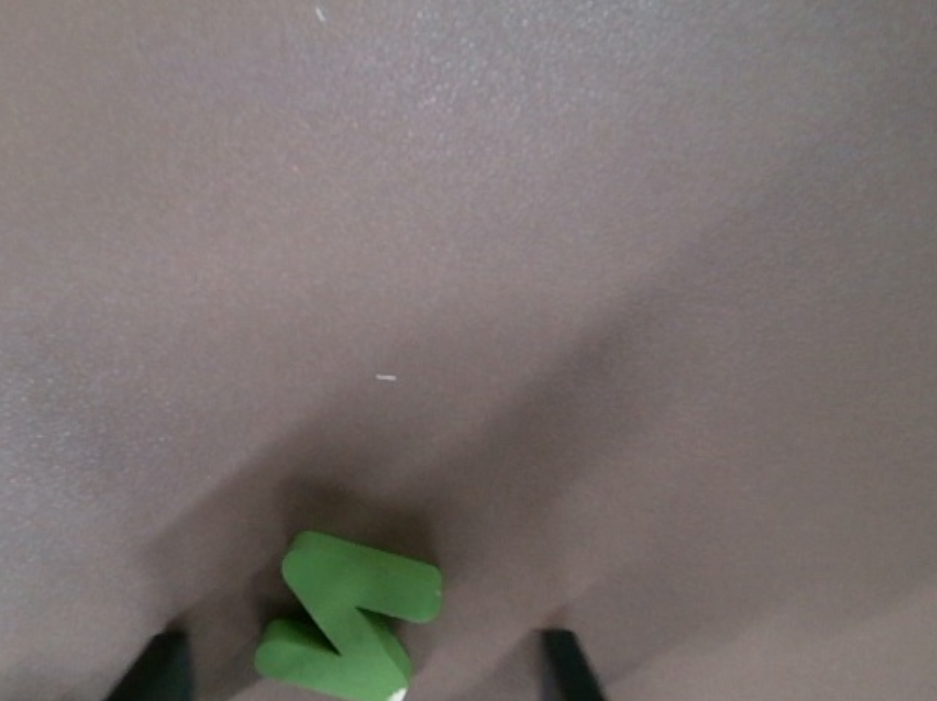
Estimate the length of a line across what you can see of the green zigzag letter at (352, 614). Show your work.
Physical span ≈ 3.0 cm
Endpoints: (329, 695), (371, 549)
Apparent span = √((371 - 329)² + (695 - 549)²) = 152 px
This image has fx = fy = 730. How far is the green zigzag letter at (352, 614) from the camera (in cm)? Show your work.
Depth = focal length · physical span / apparent span = 730 · 3.0 / 152 = 14.4 cm
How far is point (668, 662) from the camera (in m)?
0.152
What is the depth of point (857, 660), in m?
0.152
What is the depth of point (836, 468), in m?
0.143
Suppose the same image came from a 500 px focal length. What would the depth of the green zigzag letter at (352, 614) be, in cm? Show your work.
Depth = focal length · physical span / apparent span = 500 · 3.0 / 152 = 9.9 cm
